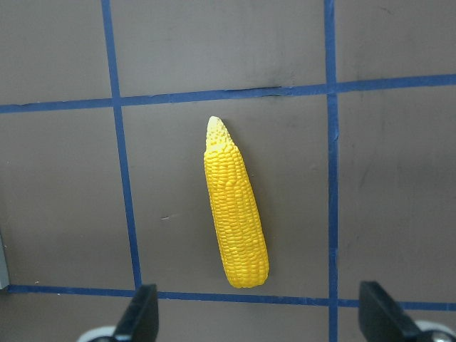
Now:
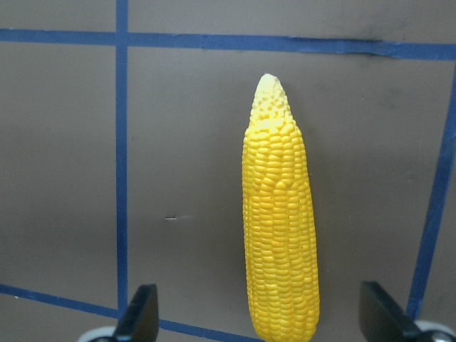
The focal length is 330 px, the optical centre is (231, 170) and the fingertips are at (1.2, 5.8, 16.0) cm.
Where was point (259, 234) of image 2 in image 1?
[221, 217]
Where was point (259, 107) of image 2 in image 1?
[210, 137]
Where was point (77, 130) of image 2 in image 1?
[92, 165]
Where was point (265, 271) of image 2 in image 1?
[228, 240]
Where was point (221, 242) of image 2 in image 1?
[201, 229]
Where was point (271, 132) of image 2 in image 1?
[218, 152]
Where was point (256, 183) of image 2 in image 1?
[214, 184]
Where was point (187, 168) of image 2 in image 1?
[171, 182]
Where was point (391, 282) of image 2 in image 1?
[315, 238]
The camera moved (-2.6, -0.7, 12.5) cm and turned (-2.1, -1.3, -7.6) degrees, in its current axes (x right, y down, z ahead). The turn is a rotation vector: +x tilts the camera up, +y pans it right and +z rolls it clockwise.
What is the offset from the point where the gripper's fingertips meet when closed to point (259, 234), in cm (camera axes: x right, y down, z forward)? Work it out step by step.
Match in image 1: (221, 217)
Lens distortion: small
Without the rotation = (221, 217) rotated by (2.1, 1.3, 7.6) degrees = (223, 203)
Disparity in x = 223 - 259 = -36 px
Pixels from centre = 223 - 231 = -8 px
Depth = (focal length * move right - pixels from centre * move ahead) / disparity = (330 * (-2.6) - (-8) * 12.5) / (-36) = (-858 - (-100)) / (-36) = -758 / (-36) = 21.1 cm
Right of the camera = (x - centre x) * depth / focal length = (259 - 231) * 21.1 / 330 = 1.8 cm
Down from the camera = (y - centre y) * depth / focal length = (234 - 170) * 21.1 / 330 = 4.1 cm
From the fingertips = (right, down, depth) - fingertips = (1.8, 4.1, 21.1) - (1.2, 5.8, 16.0) = (0.6, -1.7, 5.1) cm
Would the fingertips close on that exact spot? no
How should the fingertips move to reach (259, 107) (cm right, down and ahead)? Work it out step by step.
Match in image 1: (210, 137)
Lens distortion: small
Without the rotation = (210, 137) rotated by (2.1, 1.3, 7.6) degrees = (223, 123)
Disparity in x = 223 - 259 = -36 px
Pixels from centre = 223 - 231 = -8 px
Depth = (focal length * move right - pixels from centre * move ahead) / disparity = (330 * (-2.6) - (-8) * 12.5) / (-36) = (-858 - (-100)) / (-36) = -758 / (-36) = 21.1 cm
Right of the camera = (x - centre x) * depth / focal length = (259 - 231) * 21.1 / 330 = 1.8 cm
Down from the camera = (y - centre y) * depth / focal length = (107 - 170) * 21.1 / 330 = -4.0 cm
From the fingertips = (right, down, depth) - fingertips = (1.8, -4.0, 21.1) - (1.2, 5.8, 16.0) = (0.6, -9.8, 5.1) cm
Would the fingertips close on that exact spot? no
